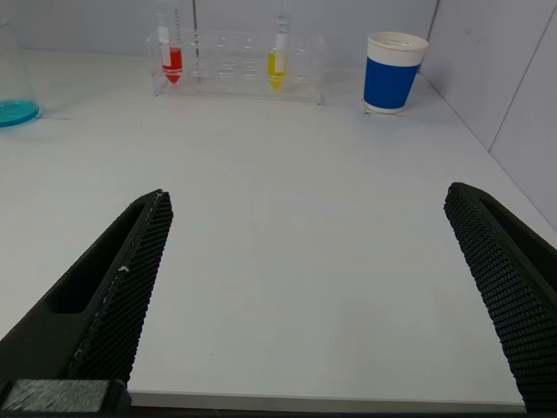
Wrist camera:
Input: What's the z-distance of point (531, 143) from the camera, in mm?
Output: Close to 379 millimeters.
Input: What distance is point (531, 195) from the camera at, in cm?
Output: It's about 37.7 centimeters away.
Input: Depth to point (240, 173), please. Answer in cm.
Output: Around 38.4 centimeters.
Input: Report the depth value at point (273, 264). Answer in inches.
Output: Estimated at 11.3 inches.
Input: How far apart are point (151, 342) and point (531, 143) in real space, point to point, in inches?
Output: It's about 15.5 inches.
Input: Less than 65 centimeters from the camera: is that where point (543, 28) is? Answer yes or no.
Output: Yes.
